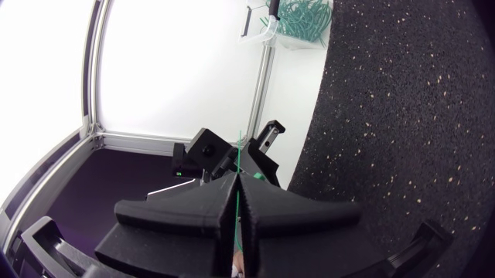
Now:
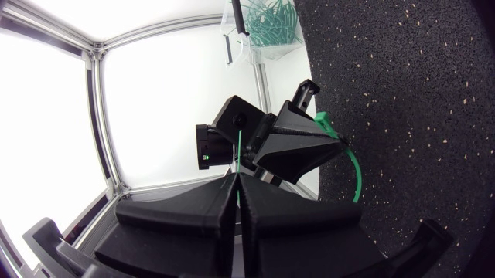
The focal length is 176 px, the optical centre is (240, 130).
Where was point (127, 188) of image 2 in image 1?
[101, 129]
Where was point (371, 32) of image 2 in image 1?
[398, 74]
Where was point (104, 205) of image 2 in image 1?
[75, 143]
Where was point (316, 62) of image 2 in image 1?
[331, 72]
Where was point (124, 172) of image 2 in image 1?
[102, 112]
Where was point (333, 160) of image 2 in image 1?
[311, 167]
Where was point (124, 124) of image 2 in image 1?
[117, 64]
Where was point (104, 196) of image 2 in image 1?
[77, 134]
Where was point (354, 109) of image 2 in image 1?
[351, 132]
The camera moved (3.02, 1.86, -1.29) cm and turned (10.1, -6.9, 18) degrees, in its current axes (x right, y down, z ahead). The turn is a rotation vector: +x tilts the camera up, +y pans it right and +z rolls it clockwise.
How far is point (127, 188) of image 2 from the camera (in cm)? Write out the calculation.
Match in image 1: (101, 129)
Lens distortion: too large to triangulate
Depth ≈ 68.3 cm
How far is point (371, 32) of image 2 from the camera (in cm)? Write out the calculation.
Match in image 1: (398, 74)
Lens distortion: too large to triangulate
Depth ≈ 18.2 cm
